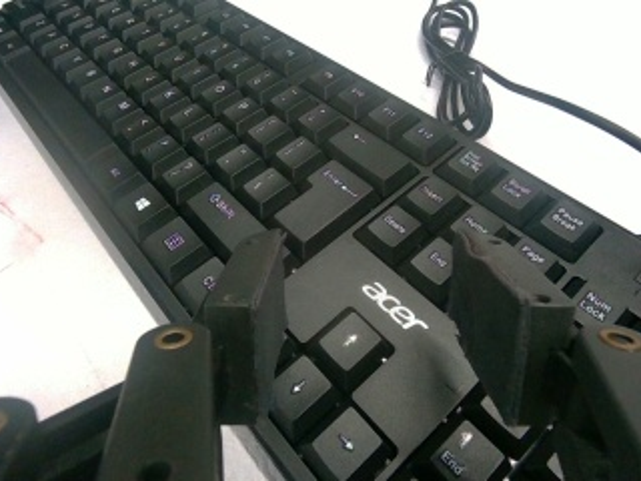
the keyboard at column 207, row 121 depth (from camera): 19 centimetres
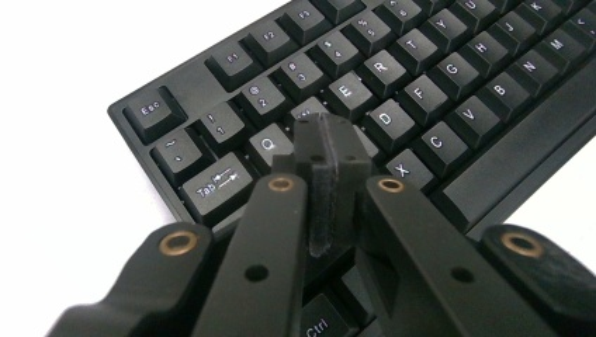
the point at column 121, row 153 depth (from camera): 13 centimetres
